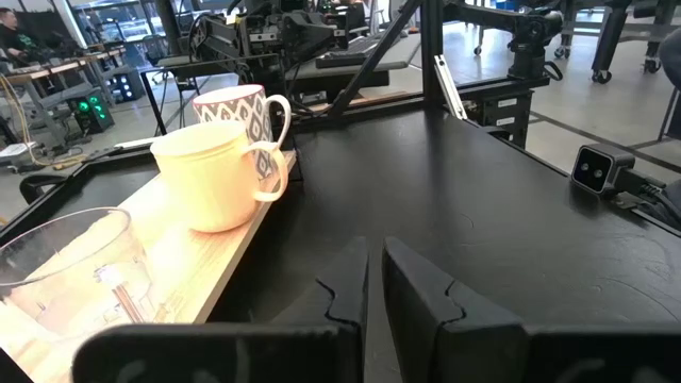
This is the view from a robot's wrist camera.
### Which half of the photo could you skip when looking for the white mug near (235, 102), right or left?
right

### If the photo is trimmed a little at a time from the bottom, which of the yellow mug near (206, 166) or the white mug near (235, 102) gets cut off first?
the yellow mug

